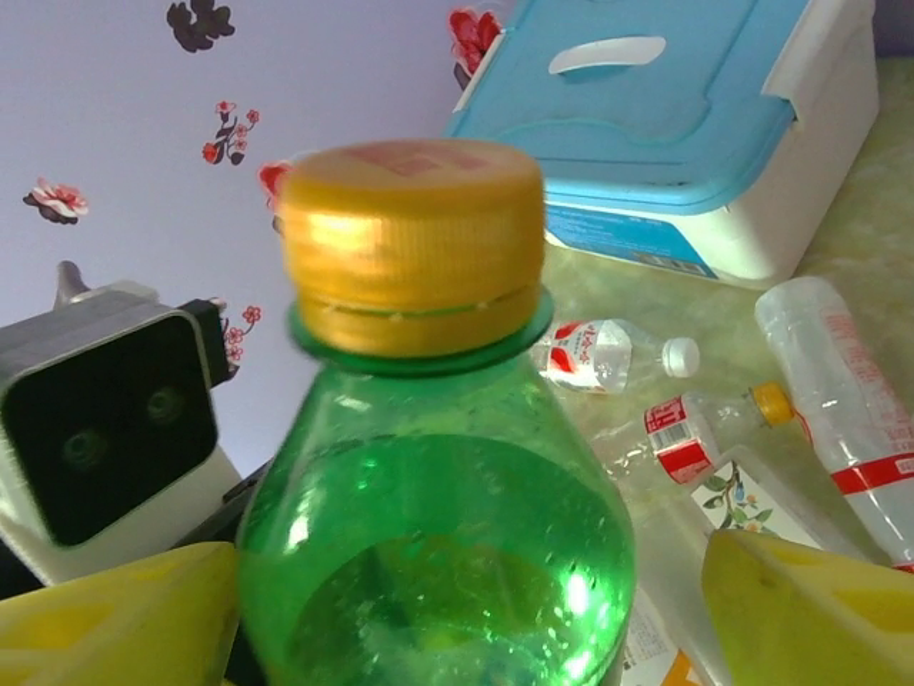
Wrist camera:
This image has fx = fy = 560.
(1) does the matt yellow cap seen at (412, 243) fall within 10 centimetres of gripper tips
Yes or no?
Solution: Yes.
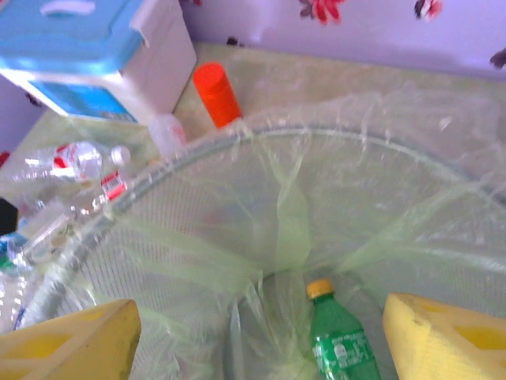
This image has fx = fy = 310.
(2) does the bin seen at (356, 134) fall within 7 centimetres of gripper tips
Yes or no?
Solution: No.
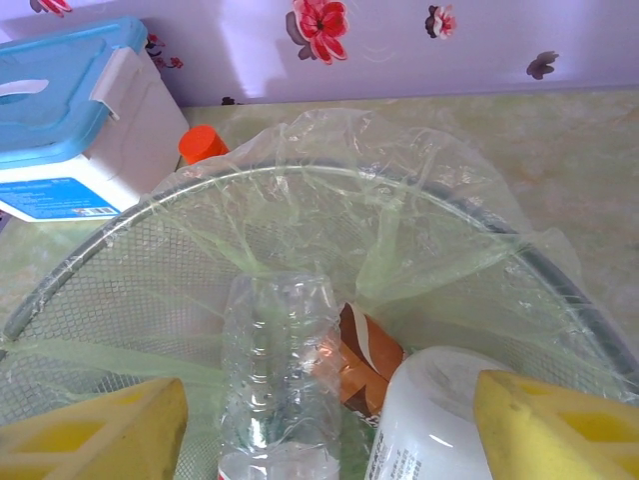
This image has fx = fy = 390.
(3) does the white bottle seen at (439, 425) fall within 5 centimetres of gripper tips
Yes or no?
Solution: No.
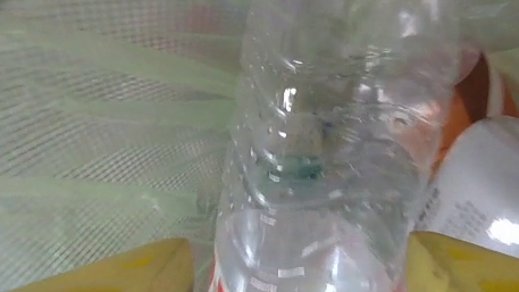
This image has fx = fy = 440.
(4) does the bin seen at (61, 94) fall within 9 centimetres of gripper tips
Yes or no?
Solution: No.
